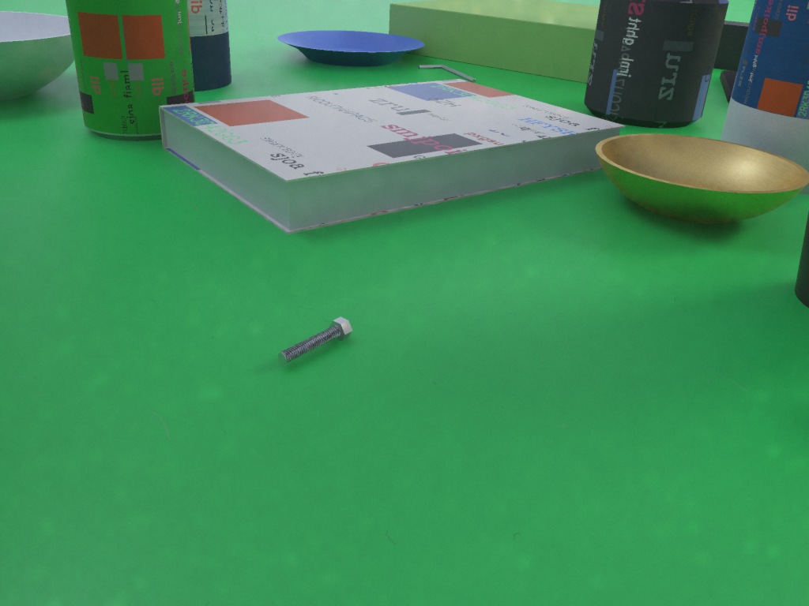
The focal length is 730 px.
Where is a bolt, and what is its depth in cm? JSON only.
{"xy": [317, 340], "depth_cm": 22.8}
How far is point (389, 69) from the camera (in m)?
0.688
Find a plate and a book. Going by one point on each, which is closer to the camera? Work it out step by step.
Plate: pixel (351, 44), depth ≈ 76.5 cm
Book: pixel (378, 147), depth ≈ 35.4 cm
Comparison: 35.4 < 76.5
Closer: book
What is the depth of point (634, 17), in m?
0.497
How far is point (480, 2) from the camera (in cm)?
82.8
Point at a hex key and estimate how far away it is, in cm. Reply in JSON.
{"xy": [448, 69], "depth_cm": 68.8}
